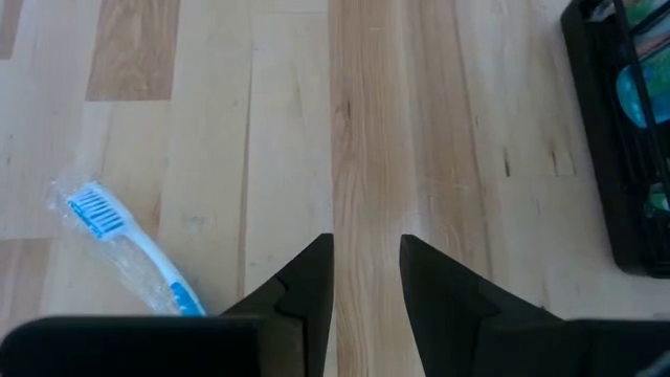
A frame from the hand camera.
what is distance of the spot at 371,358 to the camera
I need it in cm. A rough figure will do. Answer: Approx. 16 centimeters.
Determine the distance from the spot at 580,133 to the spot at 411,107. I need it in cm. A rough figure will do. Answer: Approx. 9 centimeters.
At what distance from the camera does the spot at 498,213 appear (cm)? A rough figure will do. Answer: Approx. 17 centimeters.
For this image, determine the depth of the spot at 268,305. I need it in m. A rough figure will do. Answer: Approx. 0.06 meters.
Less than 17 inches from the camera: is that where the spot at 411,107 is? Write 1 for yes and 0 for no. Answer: 1
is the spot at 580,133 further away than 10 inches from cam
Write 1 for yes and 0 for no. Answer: 0
